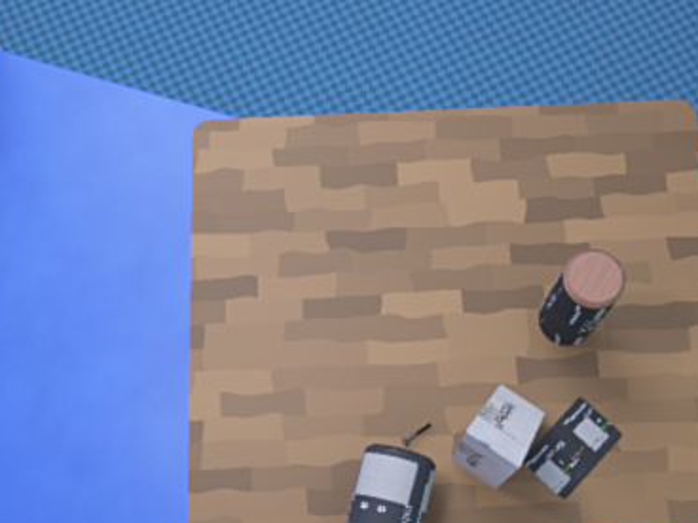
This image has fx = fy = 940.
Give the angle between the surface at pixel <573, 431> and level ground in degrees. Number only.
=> 0
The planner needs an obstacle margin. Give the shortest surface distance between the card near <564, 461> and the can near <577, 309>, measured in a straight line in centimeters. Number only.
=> 5
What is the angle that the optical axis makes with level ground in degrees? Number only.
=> 70
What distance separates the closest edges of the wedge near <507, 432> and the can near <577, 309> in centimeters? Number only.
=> 6
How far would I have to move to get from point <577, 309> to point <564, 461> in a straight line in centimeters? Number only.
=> 16
